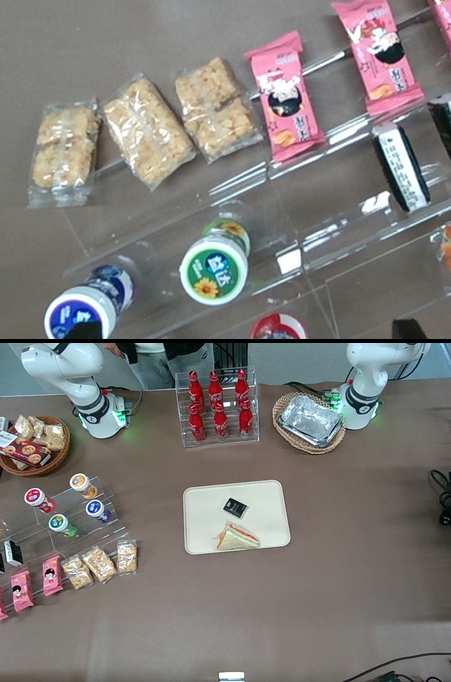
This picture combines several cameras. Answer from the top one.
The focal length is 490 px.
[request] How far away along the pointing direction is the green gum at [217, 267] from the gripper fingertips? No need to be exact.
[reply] 0.25 m
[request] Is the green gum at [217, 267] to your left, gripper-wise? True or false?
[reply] true
